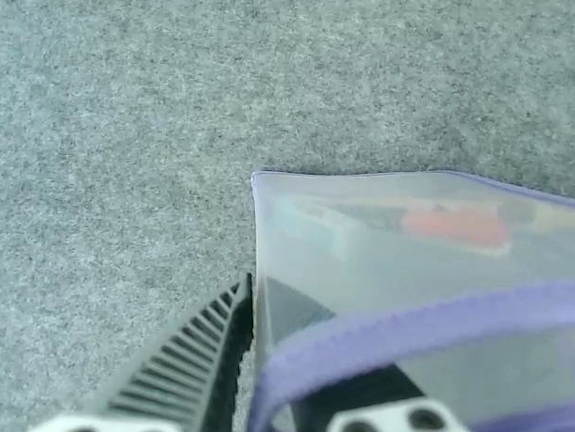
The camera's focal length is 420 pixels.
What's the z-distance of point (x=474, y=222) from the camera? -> Roughly 198 mm from the viewpoint.
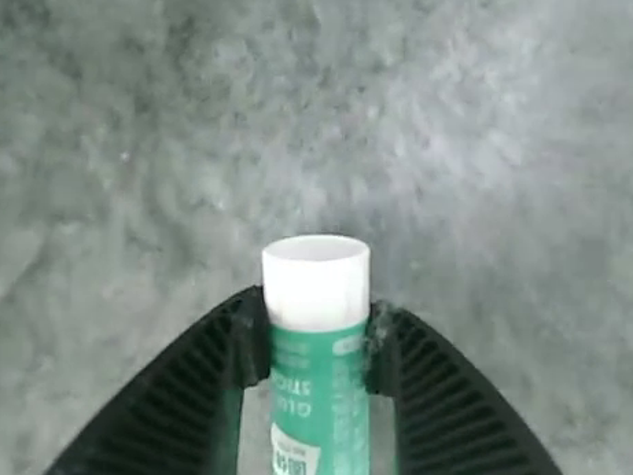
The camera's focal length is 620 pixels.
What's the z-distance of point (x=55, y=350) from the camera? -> Roughly 144 mm from the viewpoint.
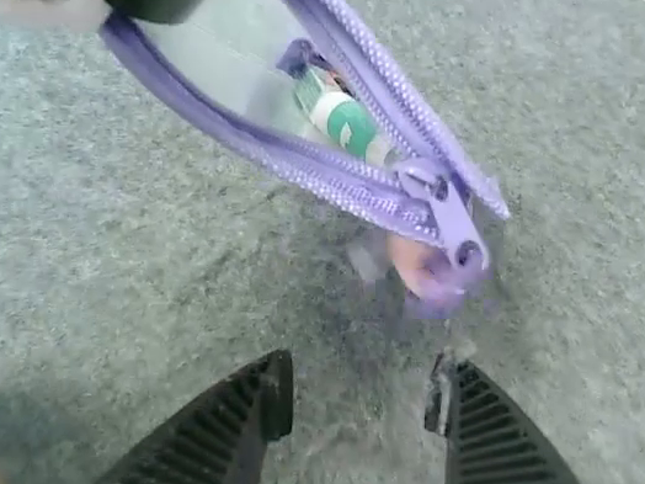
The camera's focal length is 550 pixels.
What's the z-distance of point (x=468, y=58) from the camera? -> Roughly 364 mm from the viewpoint.
